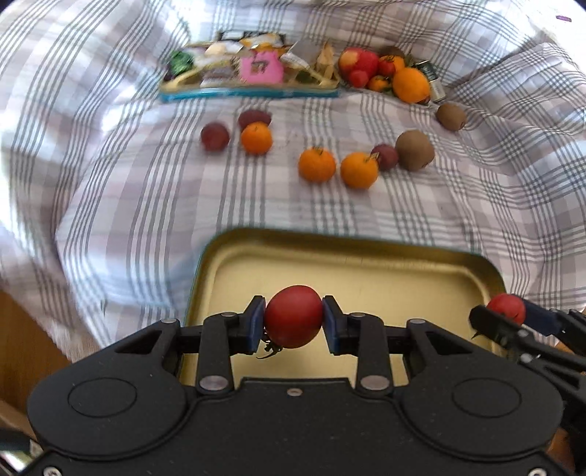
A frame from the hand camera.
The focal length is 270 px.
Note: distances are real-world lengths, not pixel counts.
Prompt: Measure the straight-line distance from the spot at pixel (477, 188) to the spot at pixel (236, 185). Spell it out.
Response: Thirty-five centimetres

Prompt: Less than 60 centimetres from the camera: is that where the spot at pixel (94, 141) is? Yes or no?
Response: Yes

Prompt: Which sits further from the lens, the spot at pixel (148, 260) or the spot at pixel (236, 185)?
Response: The spot at pixel (236, 185)

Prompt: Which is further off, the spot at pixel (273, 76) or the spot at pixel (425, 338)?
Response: The spot at pixel (273, 76)

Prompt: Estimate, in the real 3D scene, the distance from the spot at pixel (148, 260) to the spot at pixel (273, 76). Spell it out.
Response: Thirty-three centimetres

